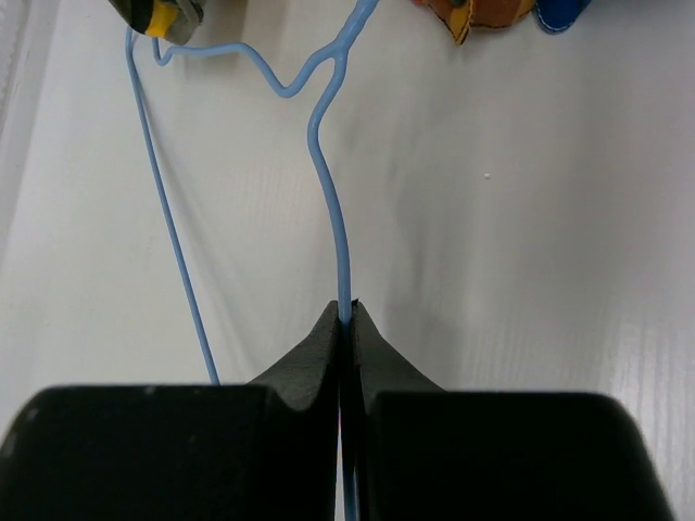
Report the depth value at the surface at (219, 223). 24.2cm
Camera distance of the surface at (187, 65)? 26.9cm
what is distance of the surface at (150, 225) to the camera 25.8cm
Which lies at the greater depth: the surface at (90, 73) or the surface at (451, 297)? The surface at (90, 73)
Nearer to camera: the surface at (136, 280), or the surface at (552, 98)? The surface at (552, 98)
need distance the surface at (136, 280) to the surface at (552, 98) 24.6cm
